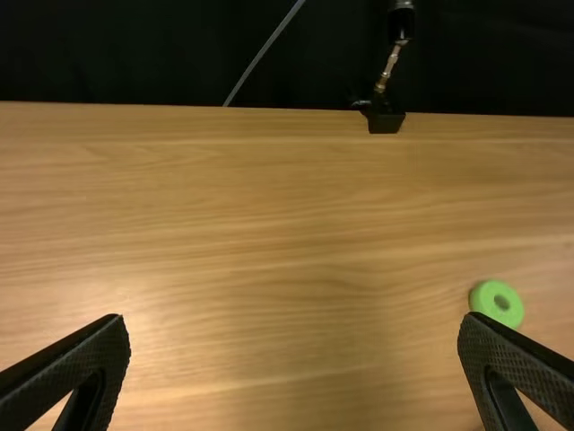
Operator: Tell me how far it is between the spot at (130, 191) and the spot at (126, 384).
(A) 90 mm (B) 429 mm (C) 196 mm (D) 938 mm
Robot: (C)
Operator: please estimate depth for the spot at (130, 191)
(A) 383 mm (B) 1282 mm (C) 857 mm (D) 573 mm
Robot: (A)
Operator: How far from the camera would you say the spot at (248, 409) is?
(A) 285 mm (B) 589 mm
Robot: (A)
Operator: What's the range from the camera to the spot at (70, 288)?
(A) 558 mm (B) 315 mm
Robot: (B)
